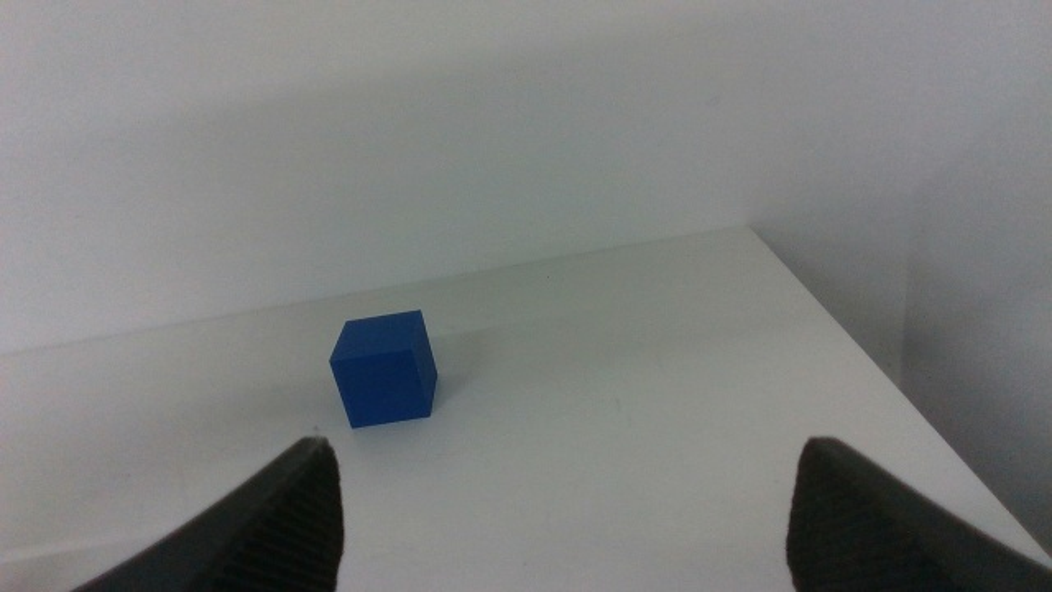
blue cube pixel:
(383, 369)
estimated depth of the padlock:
not visible
